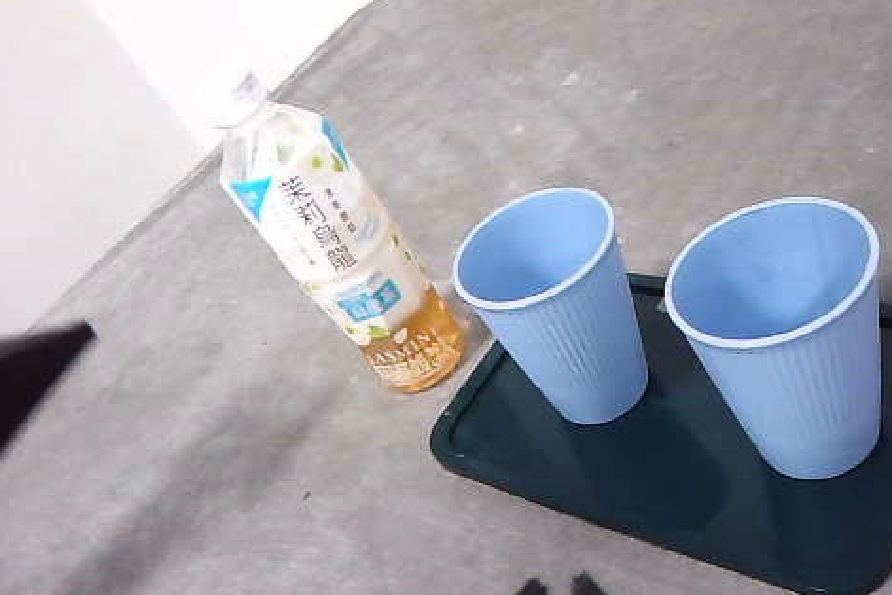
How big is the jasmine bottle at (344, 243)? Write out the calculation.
True size: about 20.1 cm
Opposite edges: (231, 96), (445, 376)
Apparent size = sqrt((445 - 231)^2 + (376 - 96)^2) = 352 px
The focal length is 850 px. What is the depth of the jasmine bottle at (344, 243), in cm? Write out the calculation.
Distance = focal length * true size / apparent size = 850 * 20.1 / 352 = 48.5 cm
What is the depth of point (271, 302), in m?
0.681
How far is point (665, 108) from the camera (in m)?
0.639
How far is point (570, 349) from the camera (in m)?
0.413
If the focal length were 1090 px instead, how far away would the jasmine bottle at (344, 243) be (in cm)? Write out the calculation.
Distance = focal length * true size / apparent size = 1090 * 20.1 / 352 = 62.2 cm
